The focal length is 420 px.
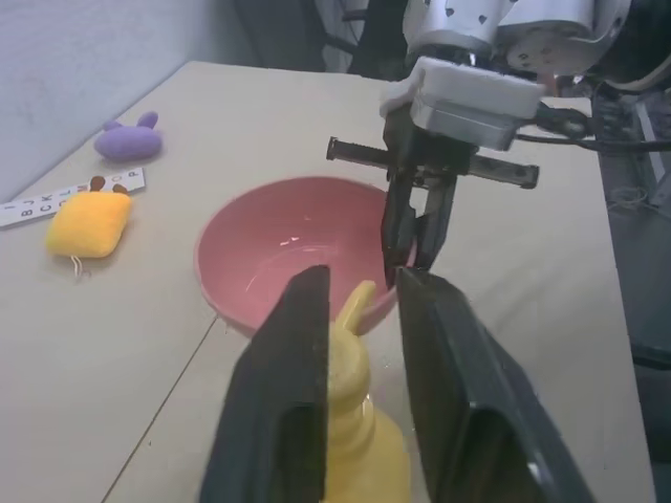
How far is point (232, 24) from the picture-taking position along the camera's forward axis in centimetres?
98.9

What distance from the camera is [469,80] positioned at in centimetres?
16.2

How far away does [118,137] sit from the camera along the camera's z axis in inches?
24.00

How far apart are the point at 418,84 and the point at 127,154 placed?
56.3 cm

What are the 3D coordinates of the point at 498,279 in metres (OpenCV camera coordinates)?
(0.170, 0.027, 0.430)

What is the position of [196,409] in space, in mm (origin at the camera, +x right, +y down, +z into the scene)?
(-120, 135, 357)

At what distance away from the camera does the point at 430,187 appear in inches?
9.64

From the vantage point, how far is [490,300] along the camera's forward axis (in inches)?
16.26

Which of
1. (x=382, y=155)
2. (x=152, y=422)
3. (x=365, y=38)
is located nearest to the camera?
(x=382, y=155)

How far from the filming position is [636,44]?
243mm

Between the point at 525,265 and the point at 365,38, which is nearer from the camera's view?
the point at 525,265

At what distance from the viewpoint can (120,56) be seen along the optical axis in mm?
725

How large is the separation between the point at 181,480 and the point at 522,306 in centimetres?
34.0

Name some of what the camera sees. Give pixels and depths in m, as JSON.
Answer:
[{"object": "pump", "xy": [350, 315], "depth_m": 0.111}]

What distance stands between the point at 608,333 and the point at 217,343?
1.202 feet

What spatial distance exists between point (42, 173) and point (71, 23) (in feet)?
0.777

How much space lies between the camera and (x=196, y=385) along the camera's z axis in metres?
0.373

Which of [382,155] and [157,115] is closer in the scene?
[382,155]
